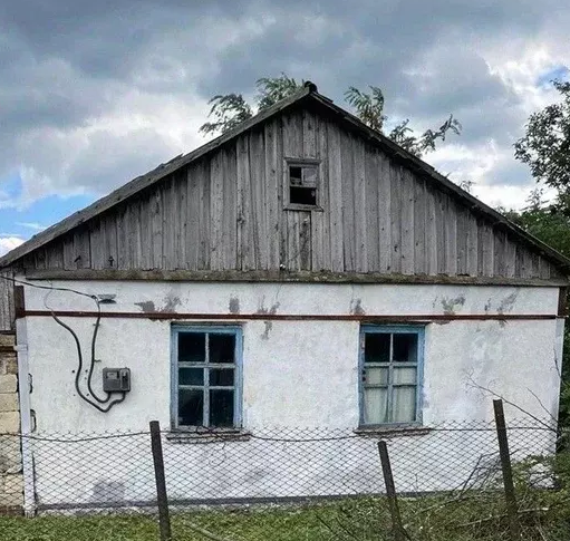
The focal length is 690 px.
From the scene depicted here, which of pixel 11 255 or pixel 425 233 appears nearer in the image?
pixel 11 255

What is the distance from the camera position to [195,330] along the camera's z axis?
890 centimetres

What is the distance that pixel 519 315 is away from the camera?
1006 cm

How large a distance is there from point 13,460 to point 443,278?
619 centimetres

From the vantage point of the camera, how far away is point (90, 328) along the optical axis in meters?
8.52

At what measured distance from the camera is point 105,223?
864 cm

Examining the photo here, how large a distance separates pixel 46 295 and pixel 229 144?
3040 millimetres

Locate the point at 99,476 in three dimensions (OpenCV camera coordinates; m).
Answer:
(-2.35, 2.62, 8.56)

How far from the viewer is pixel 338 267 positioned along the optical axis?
30.9ft

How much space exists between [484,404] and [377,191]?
11.0ft

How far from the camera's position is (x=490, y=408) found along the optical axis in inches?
390

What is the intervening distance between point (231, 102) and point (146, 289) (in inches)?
662

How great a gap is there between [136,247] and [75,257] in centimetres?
77

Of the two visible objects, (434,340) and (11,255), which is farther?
(434,340)

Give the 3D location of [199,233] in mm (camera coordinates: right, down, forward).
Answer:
(-1117, -475, 8951)

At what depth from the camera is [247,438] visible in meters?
8.91

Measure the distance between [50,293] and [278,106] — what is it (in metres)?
3.78

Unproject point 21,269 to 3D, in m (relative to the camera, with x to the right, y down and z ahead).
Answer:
(-3.23, -0.02, 8.35)

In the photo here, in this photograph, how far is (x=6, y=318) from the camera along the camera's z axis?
8635 millimetres

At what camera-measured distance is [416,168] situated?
32.1 feet
